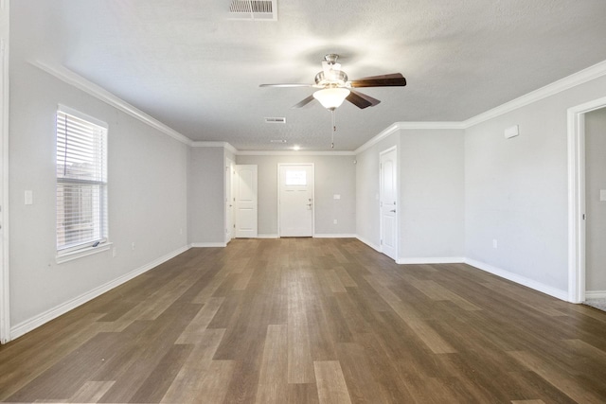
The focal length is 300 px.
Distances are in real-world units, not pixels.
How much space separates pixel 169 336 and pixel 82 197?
6.61 feet

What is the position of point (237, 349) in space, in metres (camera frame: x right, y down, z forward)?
(-0.50, 1.12, 2.30)

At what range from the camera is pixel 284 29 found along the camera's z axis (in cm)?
228

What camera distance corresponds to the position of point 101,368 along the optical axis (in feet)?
6.73

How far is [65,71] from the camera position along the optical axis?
295 centimetres

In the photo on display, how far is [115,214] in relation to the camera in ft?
12.9

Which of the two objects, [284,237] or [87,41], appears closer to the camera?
[87,41]

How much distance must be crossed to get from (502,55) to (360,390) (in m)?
2.96

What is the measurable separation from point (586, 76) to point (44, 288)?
18.5 feet

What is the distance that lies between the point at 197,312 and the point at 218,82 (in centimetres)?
242

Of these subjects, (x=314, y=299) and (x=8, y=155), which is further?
(x=314, y=299)

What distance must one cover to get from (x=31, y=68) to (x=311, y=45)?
2465 mm

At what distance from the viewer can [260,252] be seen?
20.8ft

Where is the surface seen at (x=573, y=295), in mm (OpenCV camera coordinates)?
(2916, 1011, 3271)

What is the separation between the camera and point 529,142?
12.7 ft

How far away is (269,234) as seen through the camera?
845 centimetres

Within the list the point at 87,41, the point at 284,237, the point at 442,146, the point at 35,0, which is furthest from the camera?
the point at 284,237

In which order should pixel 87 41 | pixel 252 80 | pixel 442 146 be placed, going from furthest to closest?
pixel 442 146 > pixel 252 80 > pixel 87 41

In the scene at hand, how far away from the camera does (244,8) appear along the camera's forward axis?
201cm

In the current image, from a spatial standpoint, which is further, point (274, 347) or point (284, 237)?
point (284, 237)

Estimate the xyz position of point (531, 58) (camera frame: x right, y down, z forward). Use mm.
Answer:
(2078, -1308, 2756)

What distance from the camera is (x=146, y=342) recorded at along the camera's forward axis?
95.1 inches

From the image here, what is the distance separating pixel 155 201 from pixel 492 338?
492 centimetres
